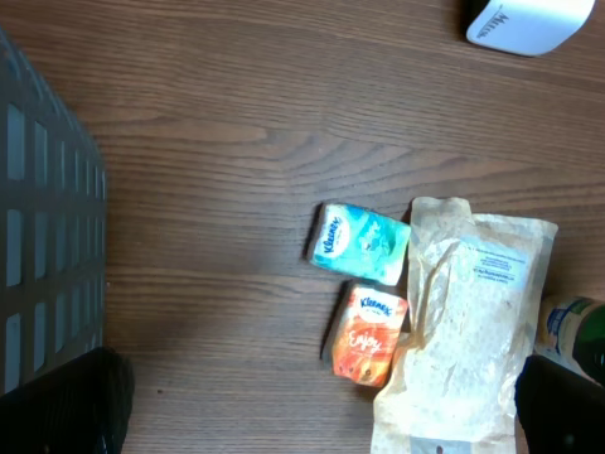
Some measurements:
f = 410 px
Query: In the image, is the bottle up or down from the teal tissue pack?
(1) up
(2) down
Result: 2
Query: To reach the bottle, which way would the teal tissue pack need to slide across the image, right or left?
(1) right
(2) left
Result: 1
